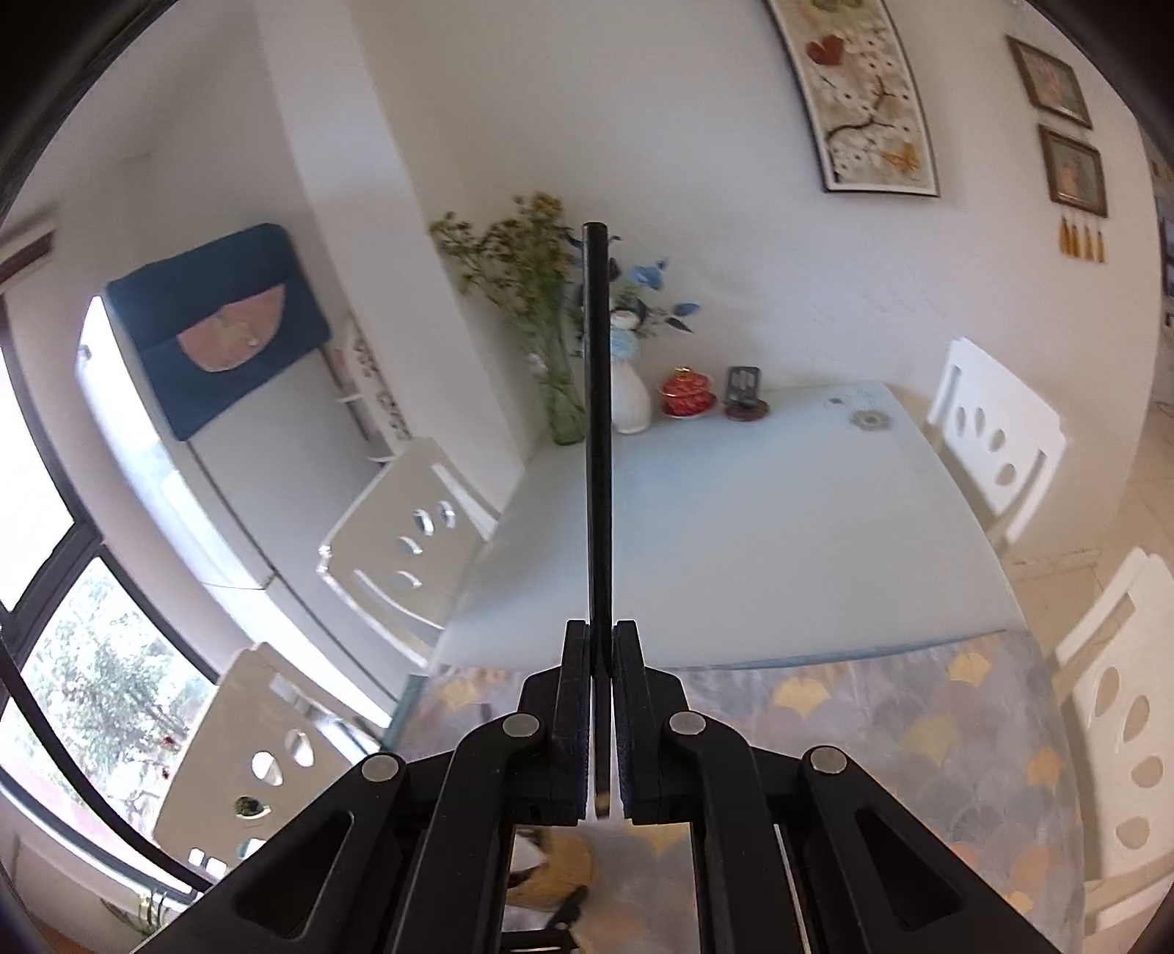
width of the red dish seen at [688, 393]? The physical width of the red dish seen at [688, 393] comes out to 4.1 inches.
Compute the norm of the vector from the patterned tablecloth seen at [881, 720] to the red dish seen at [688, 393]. Measured in 3D, the distance from the patterned tablecloth seen at [881, 720] to the red dish seen at [688, 393] is 27.3 inches.
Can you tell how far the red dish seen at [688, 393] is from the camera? The red dish seen at [688, 393] is at a depth of 34.0 inches.
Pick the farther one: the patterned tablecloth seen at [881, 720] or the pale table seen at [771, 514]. Comparing how far the patterned tablecloth seen at [881, 720] and the pale table seen at [771, 514] are from the camera, the farther is the pale table.
